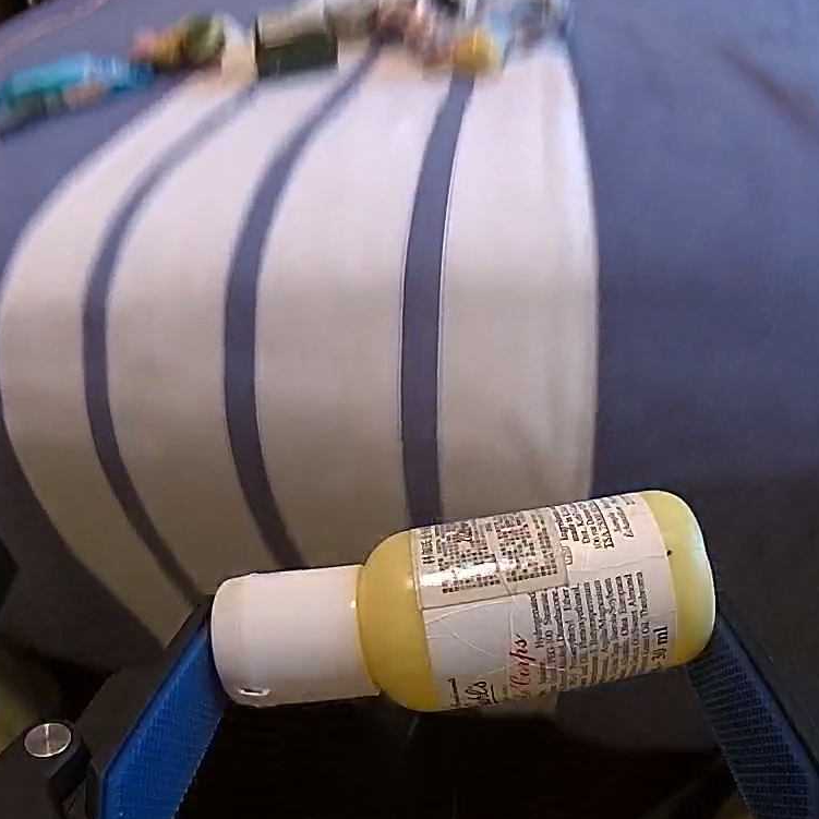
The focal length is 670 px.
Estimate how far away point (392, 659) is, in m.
0.095
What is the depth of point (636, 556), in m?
0.096
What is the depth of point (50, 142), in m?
0.269
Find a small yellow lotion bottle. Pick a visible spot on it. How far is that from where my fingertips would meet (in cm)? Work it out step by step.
Where the fingertips would meet: at (463, 617), depth ≈ 12.9 cm
Small yellow lotion bottle: at (534, 602), depth ≈ 9.4 cm
Ahead = object depth - fingertip depth = 9.4 - 12.9 = -3.5 cm
Right of the fingertips ≈ 1.0 cm
Down from the fingertips ≈ -1.2 cm
Distance = √(ahead² + right² + down²) = √((-3.5)² + 1.0² + (-1.2)²) = 3.8 cm
